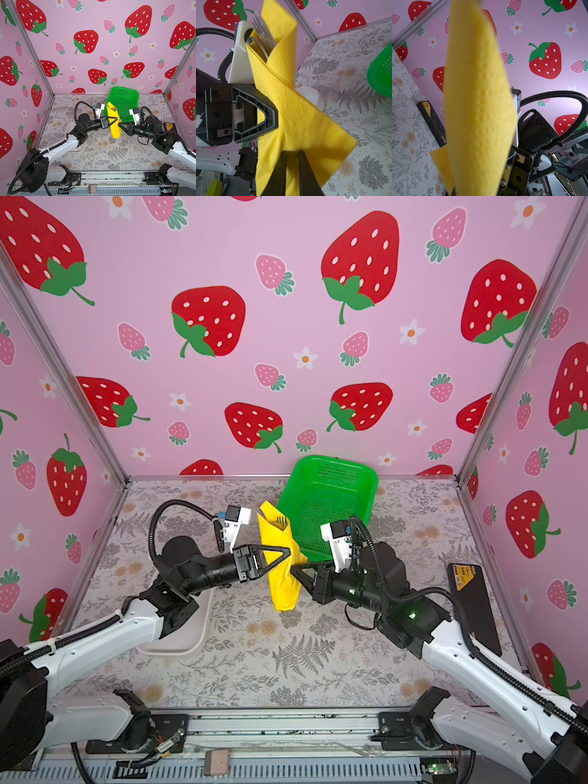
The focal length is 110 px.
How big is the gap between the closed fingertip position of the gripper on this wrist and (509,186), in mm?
109

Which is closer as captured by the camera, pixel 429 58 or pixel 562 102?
pixel 429 58

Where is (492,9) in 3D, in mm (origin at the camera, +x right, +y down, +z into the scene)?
(6, -433, 608)

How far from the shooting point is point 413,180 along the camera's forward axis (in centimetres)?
30.6

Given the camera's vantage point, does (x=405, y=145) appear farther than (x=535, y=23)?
No

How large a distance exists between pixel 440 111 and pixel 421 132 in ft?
0.801

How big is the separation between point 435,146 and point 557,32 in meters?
0.807

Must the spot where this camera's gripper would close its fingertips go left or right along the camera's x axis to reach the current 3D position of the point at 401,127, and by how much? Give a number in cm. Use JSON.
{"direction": "left", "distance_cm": 31.4}

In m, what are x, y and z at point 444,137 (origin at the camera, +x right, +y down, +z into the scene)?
(-0.243, 0.198, 0.538)

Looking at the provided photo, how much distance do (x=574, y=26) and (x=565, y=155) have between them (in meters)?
0.666

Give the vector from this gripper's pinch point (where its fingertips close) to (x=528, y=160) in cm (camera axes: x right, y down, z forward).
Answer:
(7.1, 2.9, 7.6)

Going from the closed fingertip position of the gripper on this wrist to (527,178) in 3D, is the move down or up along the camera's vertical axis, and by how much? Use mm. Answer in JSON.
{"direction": "down", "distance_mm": 52}

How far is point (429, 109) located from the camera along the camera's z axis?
54.3 cm

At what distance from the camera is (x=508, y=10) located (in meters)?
0.611

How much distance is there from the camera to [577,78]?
68.1cm

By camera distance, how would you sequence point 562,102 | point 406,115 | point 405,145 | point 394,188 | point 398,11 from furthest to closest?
point 562,102
point 398,11
point 406,115
point 405,145
point 394,188

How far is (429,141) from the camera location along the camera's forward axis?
46.0 centimetres

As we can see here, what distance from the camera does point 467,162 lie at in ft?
0.189

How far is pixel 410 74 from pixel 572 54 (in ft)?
3.053

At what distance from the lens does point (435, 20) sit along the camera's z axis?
0.602 m

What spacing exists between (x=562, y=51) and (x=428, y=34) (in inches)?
29.33

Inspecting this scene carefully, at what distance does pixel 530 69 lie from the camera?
0.663 metres

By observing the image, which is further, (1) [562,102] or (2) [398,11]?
(1) [562,102]

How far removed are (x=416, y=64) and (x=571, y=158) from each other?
1061mm

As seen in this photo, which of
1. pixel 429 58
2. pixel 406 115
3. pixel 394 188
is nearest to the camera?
pixel 394 188

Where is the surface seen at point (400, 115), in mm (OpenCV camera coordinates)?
(-353, 66, 375)

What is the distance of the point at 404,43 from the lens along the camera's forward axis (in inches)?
24.04
